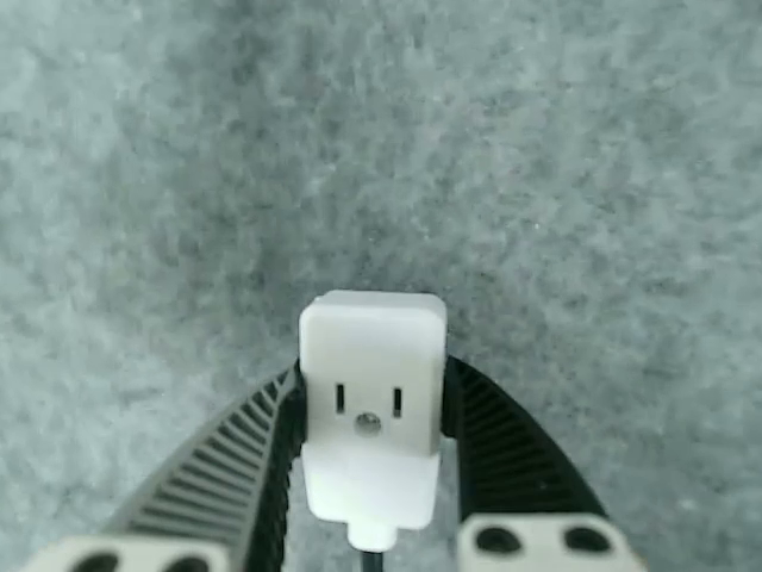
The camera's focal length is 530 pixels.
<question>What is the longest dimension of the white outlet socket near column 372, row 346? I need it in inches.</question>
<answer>2.4 inches</answer>
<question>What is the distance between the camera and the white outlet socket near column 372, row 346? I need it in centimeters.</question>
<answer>11.2 centimeters</answer>
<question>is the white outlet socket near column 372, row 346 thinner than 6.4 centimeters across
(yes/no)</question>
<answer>yes</answer>
